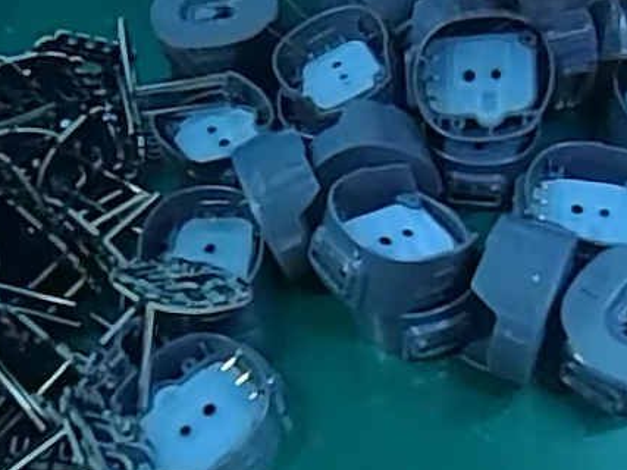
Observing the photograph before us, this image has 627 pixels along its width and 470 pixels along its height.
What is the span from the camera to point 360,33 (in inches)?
7.50

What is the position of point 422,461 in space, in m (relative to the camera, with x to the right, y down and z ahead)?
(0.019, 0.040, 0.154)

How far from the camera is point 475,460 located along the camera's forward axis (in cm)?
15.3

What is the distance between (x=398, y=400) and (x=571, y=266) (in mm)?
40

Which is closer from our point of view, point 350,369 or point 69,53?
point 350,369

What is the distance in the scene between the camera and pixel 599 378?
144 millimetres

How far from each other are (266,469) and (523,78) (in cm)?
9.0

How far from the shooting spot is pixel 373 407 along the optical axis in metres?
0.160

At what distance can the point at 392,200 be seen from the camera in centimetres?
16.6

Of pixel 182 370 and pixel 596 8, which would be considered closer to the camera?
pixel 182 370

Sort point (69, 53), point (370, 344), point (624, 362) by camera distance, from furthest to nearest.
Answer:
point (69, 53) → point (370, 344) → point (624, 362)

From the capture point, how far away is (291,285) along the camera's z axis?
17.6 centimetres

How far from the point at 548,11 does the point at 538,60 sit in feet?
0.067

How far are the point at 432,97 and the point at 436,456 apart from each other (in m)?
0.071

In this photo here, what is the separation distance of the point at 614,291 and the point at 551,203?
0.090 feet

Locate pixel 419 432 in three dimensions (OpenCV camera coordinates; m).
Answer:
(0.019, 0.036, 0.157)

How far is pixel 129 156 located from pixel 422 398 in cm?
8.4

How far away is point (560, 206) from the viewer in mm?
172

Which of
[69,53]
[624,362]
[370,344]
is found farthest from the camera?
[69,53]

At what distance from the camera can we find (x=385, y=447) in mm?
156

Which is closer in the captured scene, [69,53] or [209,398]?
[209,398]

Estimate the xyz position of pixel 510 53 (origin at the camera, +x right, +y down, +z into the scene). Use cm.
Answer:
(3.9, -3.6, 17.1)

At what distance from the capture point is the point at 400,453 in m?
0.156
